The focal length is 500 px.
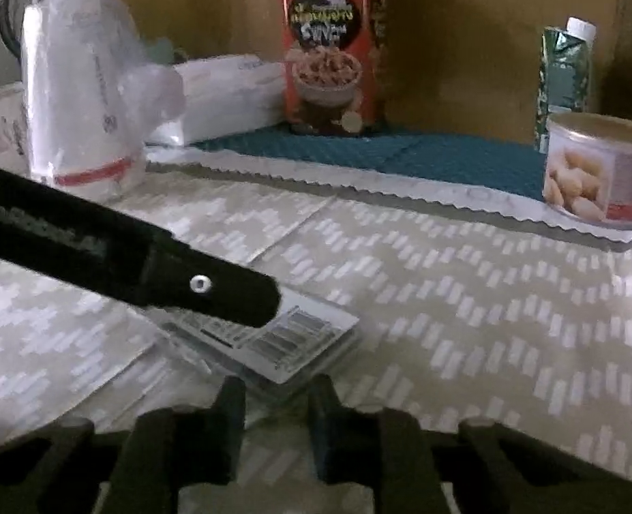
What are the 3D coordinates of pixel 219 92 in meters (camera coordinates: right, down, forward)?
(-0.088, -0.153, 0.447)

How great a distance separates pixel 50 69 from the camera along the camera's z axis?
11.11 inches

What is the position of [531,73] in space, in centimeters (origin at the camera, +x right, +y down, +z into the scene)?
(22.3, -18.6, 46.0)

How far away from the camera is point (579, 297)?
0.683 feet

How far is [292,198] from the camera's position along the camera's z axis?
0.321 metres

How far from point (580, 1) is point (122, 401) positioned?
51.0 centimetres

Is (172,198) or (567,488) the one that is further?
(172,198)

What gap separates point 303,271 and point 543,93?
0.322 meters

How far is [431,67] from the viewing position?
1.659ft

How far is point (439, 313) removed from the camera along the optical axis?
0.674ft

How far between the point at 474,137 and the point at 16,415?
450 millimetres

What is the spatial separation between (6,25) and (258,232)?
51.0cm

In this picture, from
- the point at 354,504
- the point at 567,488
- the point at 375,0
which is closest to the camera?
the point at 567,488

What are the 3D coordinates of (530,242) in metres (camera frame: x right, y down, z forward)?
(0.116, -0.008, 0.256)

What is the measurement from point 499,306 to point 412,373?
0.059 metres

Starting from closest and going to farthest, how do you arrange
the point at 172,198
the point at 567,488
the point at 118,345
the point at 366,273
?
the point at 567,488, the point at 118,345, the point at 366,273, the point at 172,198

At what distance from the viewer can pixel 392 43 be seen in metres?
0.511

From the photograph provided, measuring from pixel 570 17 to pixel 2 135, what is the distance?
534mm

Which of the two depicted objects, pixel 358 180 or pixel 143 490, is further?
pixel 358 180

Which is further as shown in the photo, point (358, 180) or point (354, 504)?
point (358, 180)

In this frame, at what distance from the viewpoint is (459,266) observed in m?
0.238

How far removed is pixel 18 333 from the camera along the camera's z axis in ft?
0.665

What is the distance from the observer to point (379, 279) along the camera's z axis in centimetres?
22.9
